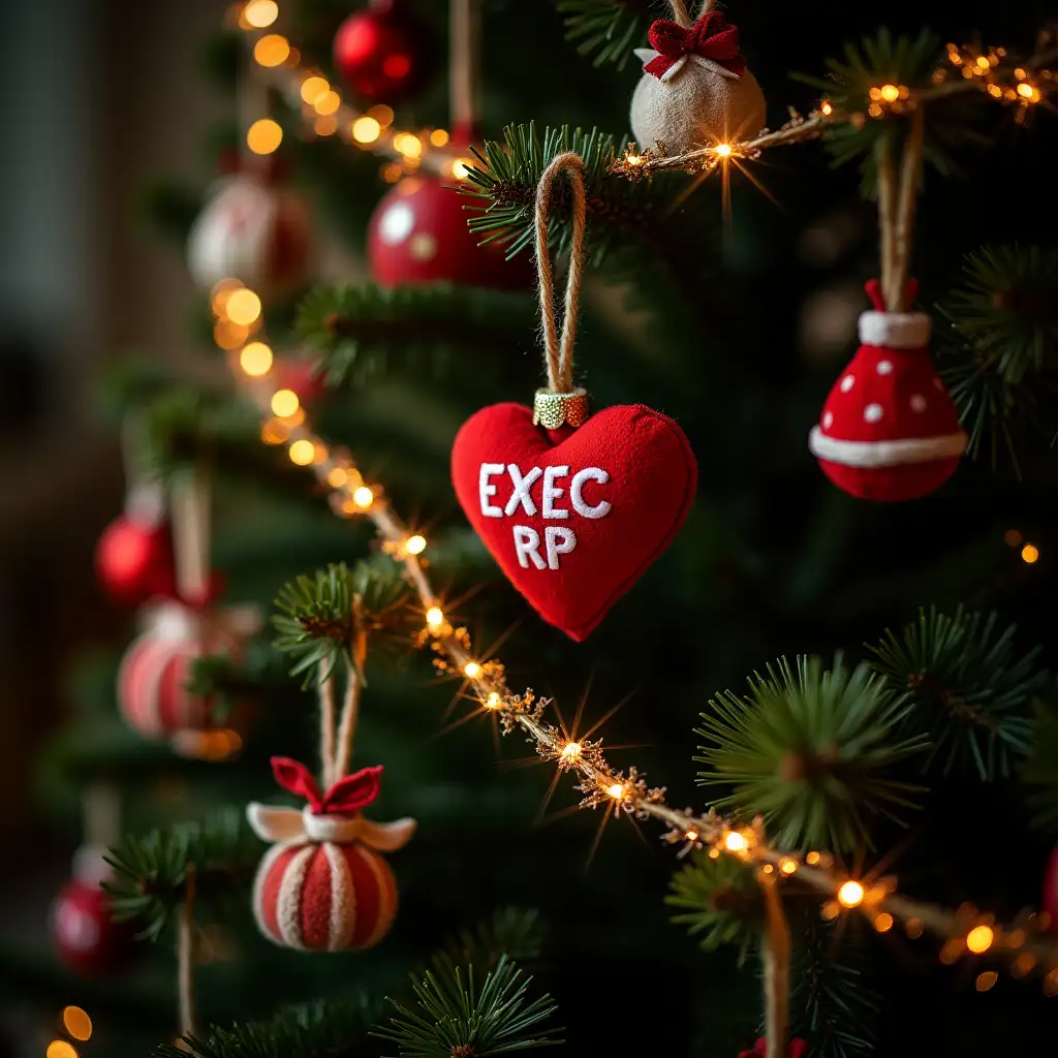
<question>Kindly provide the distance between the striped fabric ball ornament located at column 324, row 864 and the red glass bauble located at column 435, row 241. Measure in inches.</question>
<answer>Around 10.2 inches.</answer>
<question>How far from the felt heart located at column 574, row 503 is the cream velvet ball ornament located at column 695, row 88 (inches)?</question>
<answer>Around 5.9 inches.</answer>
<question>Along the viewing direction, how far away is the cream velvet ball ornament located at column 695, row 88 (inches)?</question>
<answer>Around 22.2 inches.</answer>
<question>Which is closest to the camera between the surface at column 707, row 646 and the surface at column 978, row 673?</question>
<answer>The surface at column 978, row 673.</answer>
